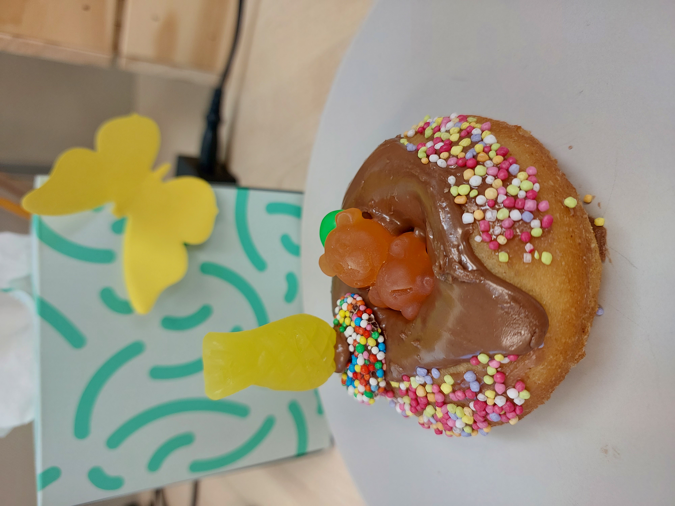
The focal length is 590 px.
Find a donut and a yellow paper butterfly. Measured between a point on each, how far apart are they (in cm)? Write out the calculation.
Donut: pixel (460, 276), depth ≈ 14.1 cm
Yellow paper butterfly: pixel (134, 202), depth ≈ 22.0 cm
Gap across the image ≈ 10.8 cm
Depth gap = 22.0 − 14.1 = 7.9 cm
Straight-line distance = √(gap across the image² + depth gap²) = √(10.8² + 7.9²) = 13.4 cm
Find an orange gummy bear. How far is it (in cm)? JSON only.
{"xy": [404, 277], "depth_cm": 14.7}
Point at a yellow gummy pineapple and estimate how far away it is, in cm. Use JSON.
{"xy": [270, 356], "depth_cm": 15.2}
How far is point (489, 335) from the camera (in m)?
0.138
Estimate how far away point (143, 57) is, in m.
0.289
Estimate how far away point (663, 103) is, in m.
0.132
